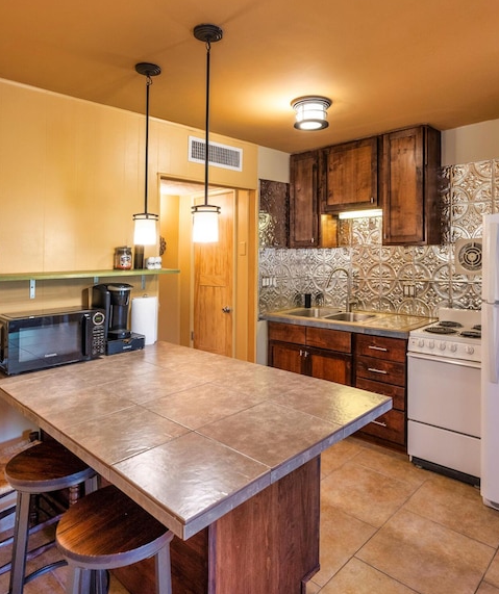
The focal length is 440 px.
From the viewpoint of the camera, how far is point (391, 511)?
8.11ft

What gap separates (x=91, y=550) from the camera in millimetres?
1131

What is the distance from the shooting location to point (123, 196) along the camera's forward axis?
3097 mm

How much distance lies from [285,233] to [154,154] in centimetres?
148

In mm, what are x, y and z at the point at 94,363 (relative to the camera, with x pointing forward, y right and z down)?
(2408, -834, 366)

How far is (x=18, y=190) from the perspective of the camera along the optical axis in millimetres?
2632

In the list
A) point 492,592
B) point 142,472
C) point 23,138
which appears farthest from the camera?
point 23,138

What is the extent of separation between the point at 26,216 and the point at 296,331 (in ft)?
7.19

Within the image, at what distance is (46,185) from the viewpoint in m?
2.74

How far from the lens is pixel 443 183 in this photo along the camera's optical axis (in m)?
3.49

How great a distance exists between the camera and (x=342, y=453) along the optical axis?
3.26m

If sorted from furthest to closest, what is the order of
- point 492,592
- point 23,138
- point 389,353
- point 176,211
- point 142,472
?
point 176,211
point 389,353
point 23,138
point 492,592
point 142,472

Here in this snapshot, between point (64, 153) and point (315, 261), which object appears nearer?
point (64, 153)

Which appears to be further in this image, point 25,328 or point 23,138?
point 23,138

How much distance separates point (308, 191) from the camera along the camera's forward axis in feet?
13.4

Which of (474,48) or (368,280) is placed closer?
(474,48)

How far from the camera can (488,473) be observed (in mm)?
2435

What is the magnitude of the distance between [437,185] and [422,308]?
3.21ft

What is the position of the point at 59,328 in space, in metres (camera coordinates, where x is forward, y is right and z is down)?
(2.38, -0.99, 0.17)

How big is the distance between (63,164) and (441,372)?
2.73 metres

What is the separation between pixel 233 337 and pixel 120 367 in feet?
6.37

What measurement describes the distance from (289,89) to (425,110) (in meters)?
1.00

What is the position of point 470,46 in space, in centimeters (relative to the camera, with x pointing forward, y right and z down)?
(210, 102, -115)
